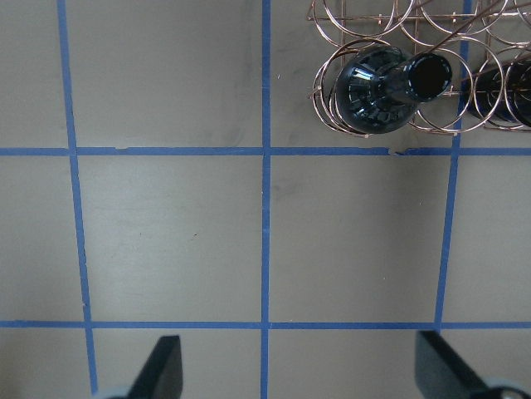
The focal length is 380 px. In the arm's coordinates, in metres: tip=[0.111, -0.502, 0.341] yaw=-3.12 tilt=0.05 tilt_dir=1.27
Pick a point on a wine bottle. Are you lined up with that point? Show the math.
Wine bottle: at (382, 86)
Going straight down, the gripper lands at: (281, 208)
Error right in the picture ≈ 0.071 m
Error up in the picture ≈ 0.121 m
Picture right, in the arm's axes = (cos(yaw), sin(yaw)) = (cos(-3.12), sin(-3.12)) = (-1.000, -0.022)
Picture up, in the arm's axes = (-sin(yaw), cos(yaw)) = (0.022, -1.000)
Move = error right × picture right + error up × picture up = 0.071 × (-1.000, -0.022) + 0.121 × (0.022, -1.000) = (-0.068, -0.123) m
Target = tip + move = (0.111, -0.502) + (-0.068, -0.123) = (0.043, -0.625) m
Distance to move = √((-0.068)² + (-0.123)²) = 0.141 m
Lined up (within 0.02 m)? 0.141 ≥ 0.02, so no
